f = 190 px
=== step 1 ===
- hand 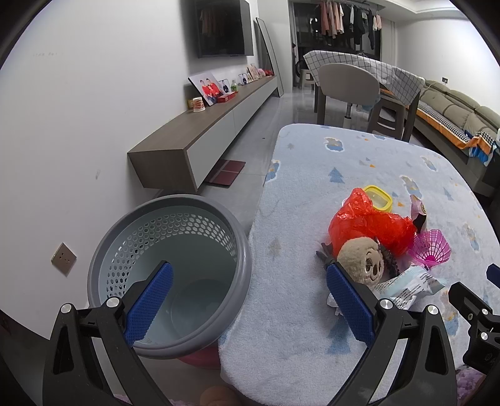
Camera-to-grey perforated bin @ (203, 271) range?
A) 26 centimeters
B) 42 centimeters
B)
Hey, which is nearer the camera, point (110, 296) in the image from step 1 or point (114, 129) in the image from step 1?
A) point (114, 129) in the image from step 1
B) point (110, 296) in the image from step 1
B)
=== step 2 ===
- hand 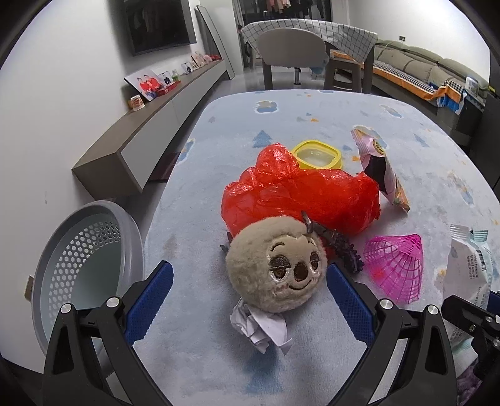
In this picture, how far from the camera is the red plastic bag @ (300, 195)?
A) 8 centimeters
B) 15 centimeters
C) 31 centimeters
B)
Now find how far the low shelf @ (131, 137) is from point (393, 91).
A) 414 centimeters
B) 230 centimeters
B)
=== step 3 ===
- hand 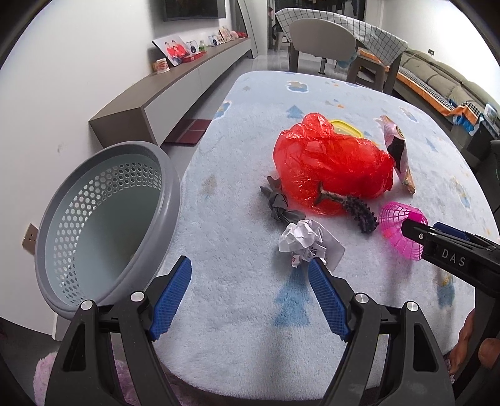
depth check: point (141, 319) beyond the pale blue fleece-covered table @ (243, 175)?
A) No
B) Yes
A)
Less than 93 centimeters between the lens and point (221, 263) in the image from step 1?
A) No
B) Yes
B)
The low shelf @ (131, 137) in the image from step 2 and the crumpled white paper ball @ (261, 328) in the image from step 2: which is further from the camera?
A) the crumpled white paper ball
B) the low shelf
B)
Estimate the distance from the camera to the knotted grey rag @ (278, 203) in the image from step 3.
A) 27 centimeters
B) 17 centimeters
B)
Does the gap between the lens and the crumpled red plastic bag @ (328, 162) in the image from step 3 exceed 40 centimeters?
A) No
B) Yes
A)
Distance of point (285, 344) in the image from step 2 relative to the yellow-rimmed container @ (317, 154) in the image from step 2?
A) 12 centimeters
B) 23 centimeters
B)
